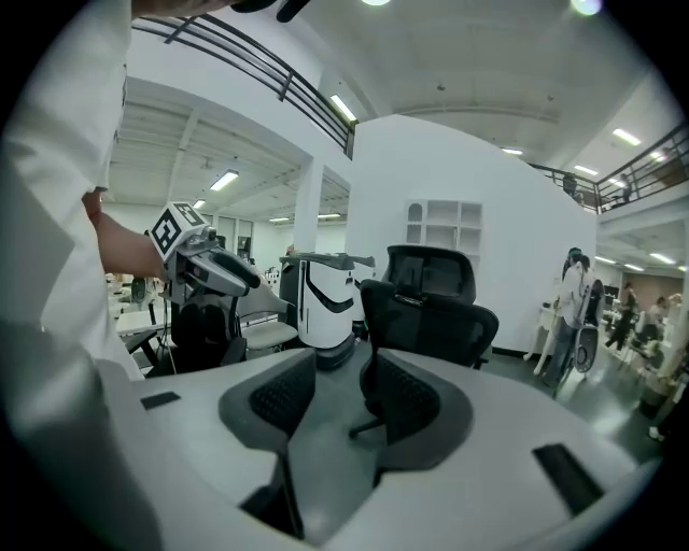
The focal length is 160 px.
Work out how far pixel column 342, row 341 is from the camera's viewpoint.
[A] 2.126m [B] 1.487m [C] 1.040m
[B]
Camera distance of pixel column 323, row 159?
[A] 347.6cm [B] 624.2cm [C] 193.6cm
[C]
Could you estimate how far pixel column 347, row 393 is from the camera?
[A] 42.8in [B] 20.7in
[A]
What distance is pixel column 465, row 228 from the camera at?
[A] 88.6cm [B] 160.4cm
[B]
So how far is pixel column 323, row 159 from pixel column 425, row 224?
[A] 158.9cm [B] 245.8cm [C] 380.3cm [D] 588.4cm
[A]
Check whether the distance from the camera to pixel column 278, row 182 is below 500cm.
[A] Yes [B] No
[A]
